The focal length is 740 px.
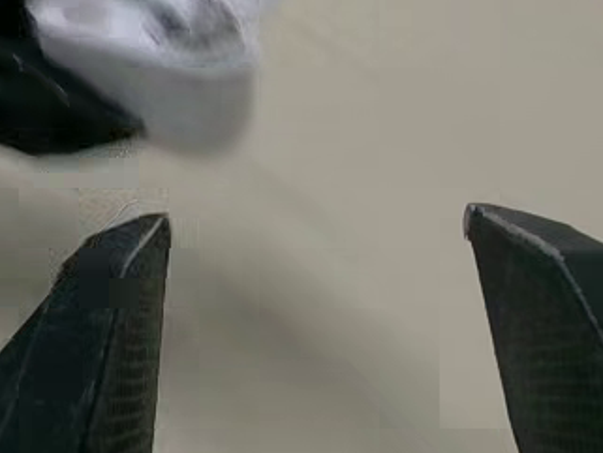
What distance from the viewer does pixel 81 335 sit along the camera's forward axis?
0.068m

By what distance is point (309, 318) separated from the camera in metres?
0.276

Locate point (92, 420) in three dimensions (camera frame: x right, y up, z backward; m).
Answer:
(-0.018, -0.016, -0.062)

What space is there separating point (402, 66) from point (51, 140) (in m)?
0.263

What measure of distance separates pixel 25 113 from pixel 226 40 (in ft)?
0.169

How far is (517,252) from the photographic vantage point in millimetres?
87

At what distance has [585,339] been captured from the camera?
0.231ft

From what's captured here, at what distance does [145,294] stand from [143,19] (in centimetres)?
10.5

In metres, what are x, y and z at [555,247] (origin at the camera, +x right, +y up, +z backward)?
(0.027, -0.002, -0.080)

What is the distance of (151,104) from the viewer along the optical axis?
0.174 metres

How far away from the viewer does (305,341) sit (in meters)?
0.267

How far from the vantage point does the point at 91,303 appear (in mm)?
72

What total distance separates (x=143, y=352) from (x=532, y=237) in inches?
1.77

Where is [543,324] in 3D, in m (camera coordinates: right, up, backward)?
(0.025, -0.010, -0.080)

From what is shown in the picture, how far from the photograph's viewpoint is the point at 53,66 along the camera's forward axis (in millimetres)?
174

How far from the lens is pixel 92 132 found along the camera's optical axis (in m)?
0.174
